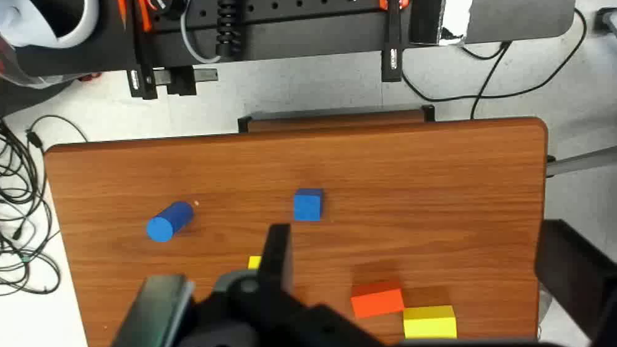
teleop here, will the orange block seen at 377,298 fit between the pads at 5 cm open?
yep
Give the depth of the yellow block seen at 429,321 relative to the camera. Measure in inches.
around 21.2 in
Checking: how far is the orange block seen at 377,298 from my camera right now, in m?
around 0.542 m
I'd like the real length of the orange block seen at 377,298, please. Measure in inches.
around 2.4 in
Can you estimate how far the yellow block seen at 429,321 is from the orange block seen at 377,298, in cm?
around 6.7 cm
